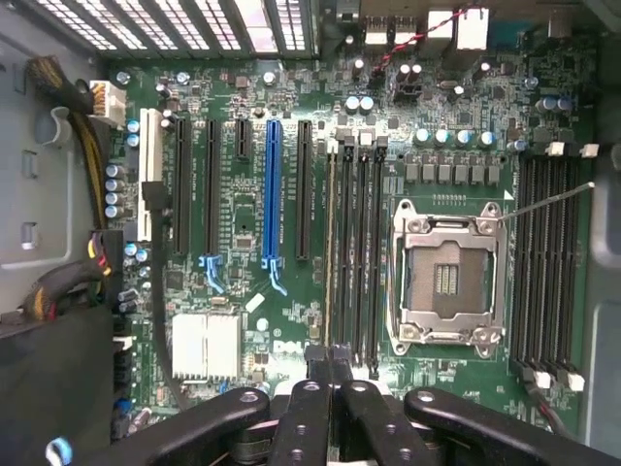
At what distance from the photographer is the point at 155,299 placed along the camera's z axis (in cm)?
25.8

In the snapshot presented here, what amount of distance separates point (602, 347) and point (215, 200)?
10.38 inches

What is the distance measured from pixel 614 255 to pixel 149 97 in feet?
1.039

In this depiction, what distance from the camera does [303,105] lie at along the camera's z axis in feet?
0.835

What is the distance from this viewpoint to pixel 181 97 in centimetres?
25.9

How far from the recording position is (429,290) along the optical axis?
25.1 cm

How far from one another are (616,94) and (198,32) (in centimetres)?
25.3

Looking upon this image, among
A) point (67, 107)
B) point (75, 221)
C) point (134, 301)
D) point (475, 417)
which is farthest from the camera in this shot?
point (134, 301)

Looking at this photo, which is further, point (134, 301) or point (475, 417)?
point (134, 301)

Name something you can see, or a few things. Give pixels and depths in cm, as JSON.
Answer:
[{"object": "empty cpu socket", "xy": [446, 282], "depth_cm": 25.0}, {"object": "motherboard", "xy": [243, 243], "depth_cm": 25.8}]

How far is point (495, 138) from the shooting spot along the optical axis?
0.248 metres

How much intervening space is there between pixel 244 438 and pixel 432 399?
4.9 cm

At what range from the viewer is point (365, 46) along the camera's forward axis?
0.786 ft

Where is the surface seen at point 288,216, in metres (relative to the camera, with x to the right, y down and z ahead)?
(-0.014, -0.015, 0.257)

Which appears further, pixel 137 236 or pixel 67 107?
pixel 137 236

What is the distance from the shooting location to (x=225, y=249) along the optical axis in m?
0.260

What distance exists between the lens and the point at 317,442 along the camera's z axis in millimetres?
78

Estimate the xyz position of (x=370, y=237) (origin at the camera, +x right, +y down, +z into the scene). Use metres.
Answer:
(0.040, 0.000, 0.253)
